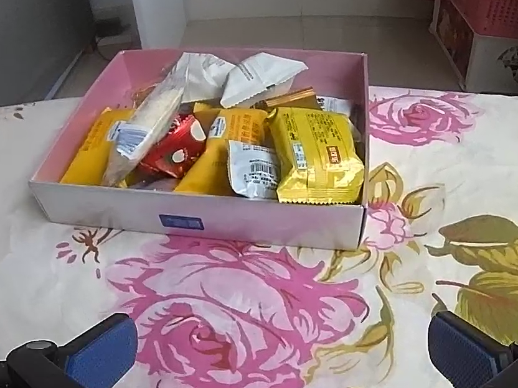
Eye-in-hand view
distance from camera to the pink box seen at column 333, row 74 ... 0.434 m
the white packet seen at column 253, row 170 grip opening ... 0.032 m
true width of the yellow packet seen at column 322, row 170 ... 0.052 m
